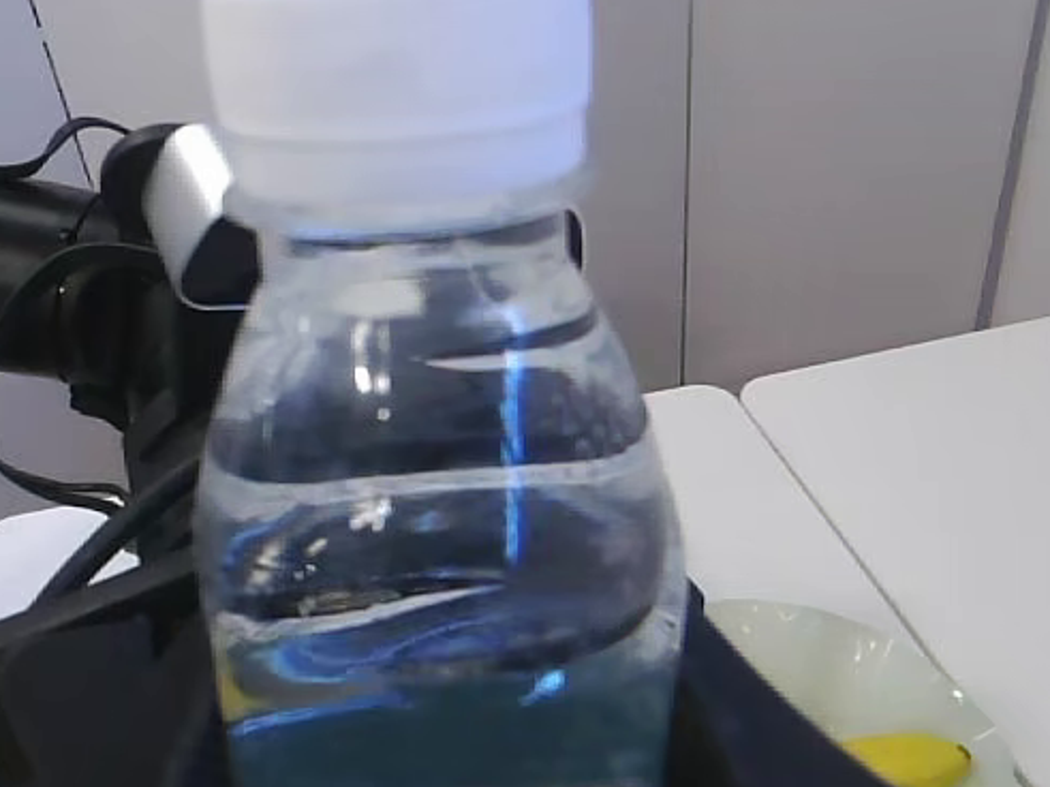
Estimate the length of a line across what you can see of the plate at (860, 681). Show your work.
Real span ≈ 5.3 cm
Opposite edges: (867, 734), (924, 656)
Span in pixels = sqrt((924 - 867)^2 + (734 - 656)^2) = 97 px
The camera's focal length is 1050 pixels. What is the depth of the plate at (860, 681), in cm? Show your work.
Distance = focal length * real span / span in pixels = 1050 * 5.3 / 97 = 57.4 cm
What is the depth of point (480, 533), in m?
0.08
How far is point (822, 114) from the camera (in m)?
1.42
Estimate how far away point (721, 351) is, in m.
1.63
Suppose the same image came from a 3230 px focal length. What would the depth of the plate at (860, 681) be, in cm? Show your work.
Distance = focal length * real span / span in pixels = 3230 * 5.3 / 97 = 176.5 cm
